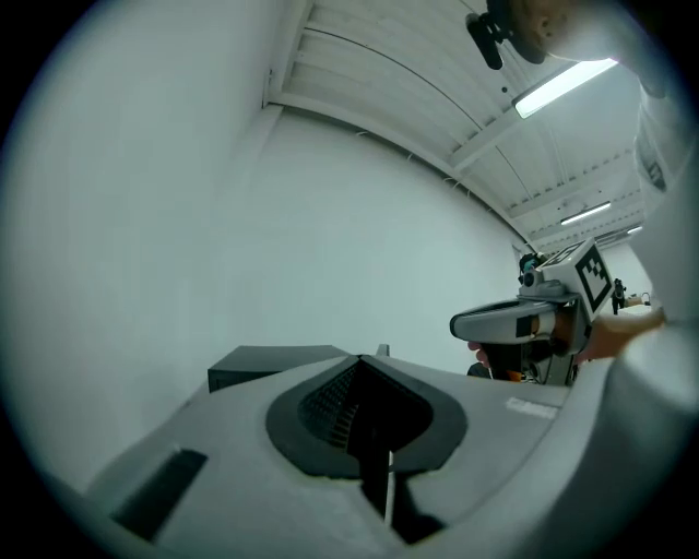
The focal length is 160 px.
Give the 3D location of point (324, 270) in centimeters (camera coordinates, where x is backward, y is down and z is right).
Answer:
(-81.6, -3.9, -13.6)

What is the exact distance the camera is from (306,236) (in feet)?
2.64

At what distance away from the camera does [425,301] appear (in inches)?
42.40

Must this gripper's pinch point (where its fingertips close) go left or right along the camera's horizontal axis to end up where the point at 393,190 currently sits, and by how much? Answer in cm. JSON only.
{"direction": "right", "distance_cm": 30.9}

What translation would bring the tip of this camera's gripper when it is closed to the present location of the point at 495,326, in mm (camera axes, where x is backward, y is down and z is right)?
(-13, -7, 127)

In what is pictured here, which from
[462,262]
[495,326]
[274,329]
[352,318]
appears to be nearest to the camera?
[495,326]

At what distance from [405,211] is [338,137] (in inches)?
30.77

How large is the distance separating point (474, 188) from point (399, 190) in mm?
1330

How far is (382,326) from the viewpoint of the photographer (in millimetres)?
905

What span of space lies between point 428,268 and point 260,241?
109.0 cm

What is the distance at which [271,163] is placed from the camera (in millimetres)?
786

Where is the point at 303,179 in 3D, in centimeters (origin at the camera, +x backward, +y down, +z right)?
(-85.4, -57.4, -28.5)

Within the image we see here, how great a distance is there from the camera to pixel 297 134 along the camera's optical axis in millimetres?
895

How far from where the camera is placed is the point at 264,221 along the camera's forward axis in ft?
2.37

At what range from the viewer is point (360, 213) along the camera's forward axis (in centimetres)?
97.6

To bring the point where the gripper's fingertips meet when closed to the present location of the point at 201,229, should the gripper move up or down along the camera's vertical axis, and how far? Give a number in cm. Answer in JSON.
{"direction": "up", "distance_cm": 25.9}

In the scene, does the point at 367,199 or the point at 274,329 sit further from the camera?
the point at 367,199

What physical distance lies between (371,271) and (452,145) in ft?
5.52

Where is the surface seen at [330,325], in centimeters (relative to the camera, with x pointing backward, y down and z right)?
(-78.0, 23.4, -10.5)

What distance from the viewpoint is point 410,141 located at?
3.880ft

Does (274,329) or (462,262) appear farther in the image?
(462,262)

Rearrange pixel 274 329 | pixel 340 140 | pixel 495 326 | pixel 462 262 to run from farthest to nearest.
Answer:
pixel 462 262 → pixel 340 140 → pixel 274 329 → pixel 495 326

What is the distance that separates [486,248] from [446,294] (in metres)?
1.12

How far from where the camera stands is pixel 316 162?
915 mm

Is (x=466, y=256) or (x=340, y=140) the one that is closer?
(x=340, y=140)

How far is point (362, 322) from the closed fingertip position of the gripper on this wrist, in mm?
768

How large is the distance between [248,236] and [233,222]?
104mm
